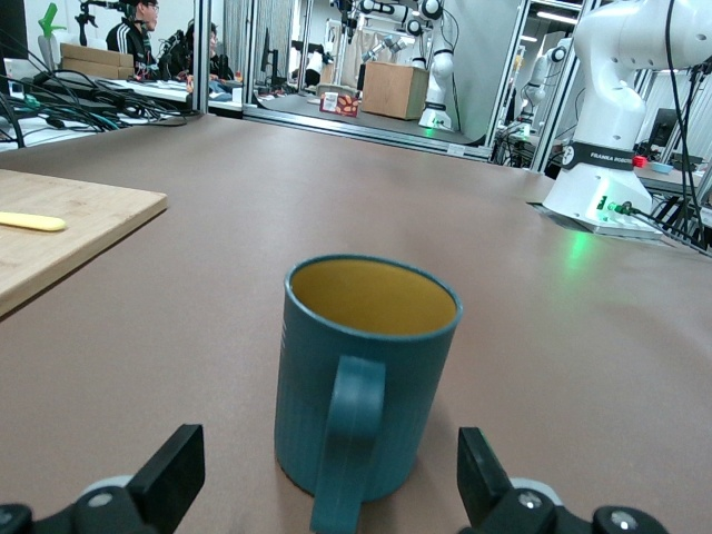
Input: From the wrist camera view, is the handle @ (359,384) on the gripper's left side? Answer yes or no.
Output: No.
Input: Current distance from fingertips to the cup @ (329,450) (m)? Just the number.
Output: 0.012
